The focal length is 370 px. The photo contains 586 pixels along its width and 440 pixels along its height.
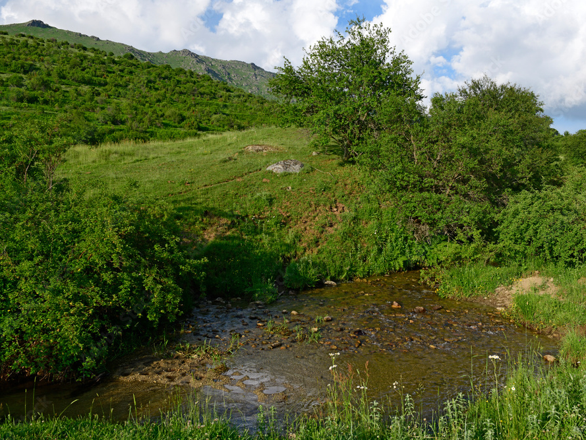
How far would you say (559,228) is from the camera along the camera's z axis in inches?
523

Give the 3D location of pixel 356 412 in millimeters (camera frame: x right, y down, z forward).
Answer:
(983, 2968, 5700)

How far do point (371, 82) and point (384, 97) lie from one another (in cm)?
200

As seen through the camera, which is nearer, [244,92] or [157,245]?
[157,245]

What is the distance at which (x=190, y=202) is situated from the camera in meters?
18.0

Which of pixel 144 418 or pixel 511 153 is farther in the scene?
pixel 511 153

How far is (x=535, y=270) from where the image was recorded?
13.7 metres

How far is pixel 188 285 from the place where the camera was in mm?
12403

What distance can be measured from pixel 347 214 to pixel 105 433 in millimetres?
14861

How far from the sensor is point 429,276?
15.4 meters

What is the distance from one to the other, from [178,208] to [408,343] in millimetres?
11768

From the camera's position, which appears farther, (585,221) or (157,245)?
(585,221)

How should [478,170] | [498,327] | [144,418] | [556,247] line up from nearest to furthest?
[144,418], [498,327], [556,247], [478,170]

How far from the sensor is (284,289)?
47.8 feet

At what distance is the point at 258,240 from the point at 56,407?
10266 mm

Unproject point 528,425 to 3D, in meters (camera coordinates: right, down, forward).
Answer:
(3.03, 2.63, 4.79)

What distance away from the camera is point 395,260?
16.9m

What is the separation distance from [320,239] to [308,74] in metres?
14.2

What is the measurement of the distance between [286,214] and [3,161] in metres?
11.4

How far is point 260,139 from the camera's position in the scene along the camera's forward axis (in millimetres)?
31468

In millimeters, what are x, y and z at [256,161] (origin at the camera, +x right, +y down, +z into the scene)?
(-2433, -3921, 24567)

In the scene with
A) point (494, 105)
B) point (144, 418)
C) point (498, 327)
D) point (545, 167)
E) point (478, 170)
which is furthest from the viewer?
point (494, 105)

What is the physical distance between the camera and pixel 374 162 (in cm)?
1977
